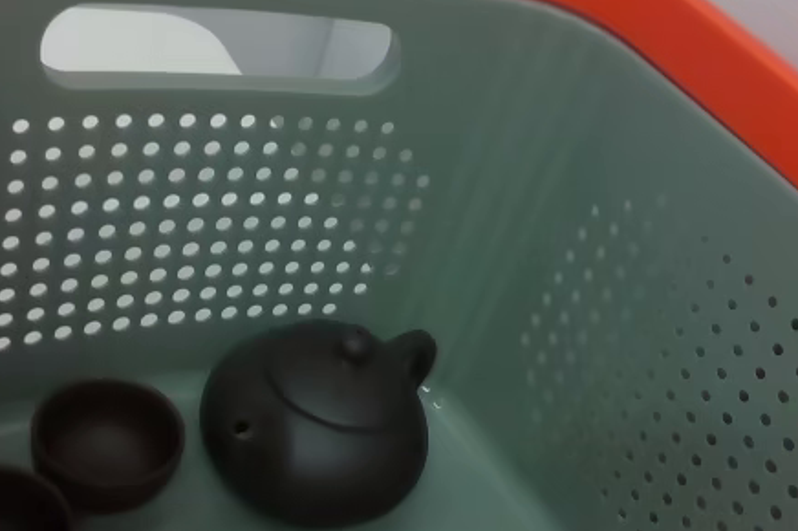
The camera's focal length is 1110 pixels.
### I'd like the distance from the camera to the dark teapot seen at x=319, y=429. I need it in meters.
The depth is 0.358 m.

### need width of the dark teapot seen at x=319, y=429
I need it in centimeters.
Somewhere near 7.9 cm.

